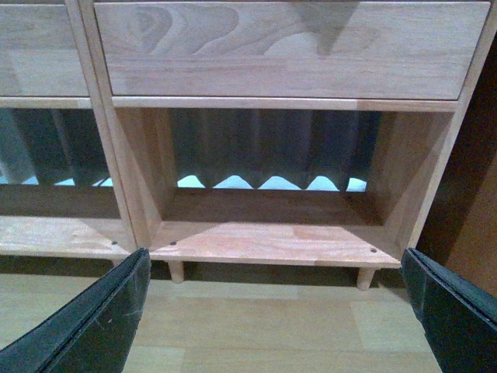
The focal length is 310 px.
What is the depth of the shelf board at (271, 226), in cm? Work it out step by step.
Actual span ≈ 53.5 cm
Endpoints: (161, 223), (384, 231)
Span in the image = √((384 - 161)² + (231 - 223)²) = 223 px
Depth = focal length × actual span / span in the image = 310 × 53.5 / 223 = 74.4 cm
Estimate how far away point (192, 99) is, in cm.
46.6
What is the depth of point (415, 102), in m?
0.459
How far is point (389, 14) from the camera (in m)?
0.402
